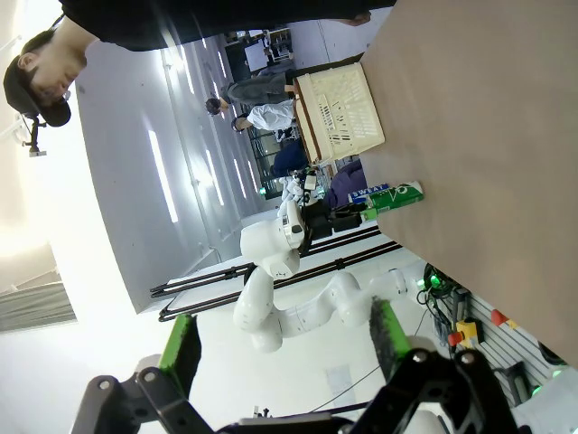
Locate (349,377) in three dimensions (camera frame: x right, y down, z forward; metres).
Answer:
(0.406, 1.023, 1.946)

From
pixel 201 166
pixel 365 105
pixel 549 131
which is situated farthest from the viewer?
pixel 201 166

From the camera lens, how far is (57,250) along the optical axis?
2.258 meters

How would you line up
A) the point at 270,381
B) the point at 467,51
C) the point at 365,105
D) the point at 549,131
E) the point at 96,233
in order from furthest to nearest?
the point at 96,233, the point at 270,381, the point at 365,105, the point at 467,51, the point at 549,131

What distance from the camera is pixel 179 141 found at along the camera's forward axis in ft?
13.473

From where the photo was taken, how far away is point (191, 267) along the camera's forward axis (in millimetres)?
3535

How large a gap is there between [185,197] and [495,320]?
3.792 meters

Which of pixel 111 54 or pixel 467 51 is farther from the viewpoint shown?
pixel 111 54

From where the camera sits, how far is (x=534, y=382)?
530mm

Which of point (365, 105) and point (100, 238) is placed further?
point (100, 238)

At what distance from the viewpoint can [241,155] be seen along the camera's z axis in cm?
656.4

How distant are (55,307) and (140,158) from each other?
6.062 ft

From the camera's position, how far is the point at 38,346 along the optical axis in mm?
2412

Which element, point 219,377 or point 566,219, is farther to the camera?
point 219,377

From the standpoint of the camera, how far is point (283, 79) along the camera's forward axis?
108.34 inches

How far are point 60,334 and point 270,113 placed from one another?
3054 millimetres

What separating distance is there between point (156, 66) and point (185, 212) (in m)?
2.118

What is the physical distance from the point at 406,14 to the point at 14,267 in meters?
4.983

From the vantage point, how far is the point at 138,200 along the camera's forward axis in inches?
112.16

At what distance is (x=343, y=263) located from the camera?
179.8 centimetres

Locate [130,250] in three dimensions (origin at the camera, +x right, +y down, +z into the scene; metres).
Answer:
(-1.341, 0.241, 2.517)

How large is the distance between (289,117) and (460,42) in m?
2.930

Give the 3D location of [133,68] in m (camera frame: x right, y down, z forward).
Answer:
(-1.845, -1.830, 3.230)
